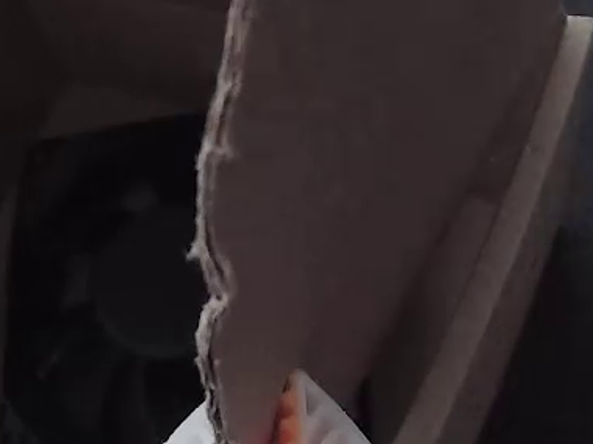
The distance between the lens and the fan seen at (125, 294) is 24 cm.
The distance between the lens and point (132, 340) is 23 cm.
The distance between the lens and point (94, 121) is 28 cm.
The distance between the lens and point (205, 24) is 24 cm.
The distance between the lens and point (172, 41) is 25 cm.
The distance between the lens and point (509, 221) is 16 cm.
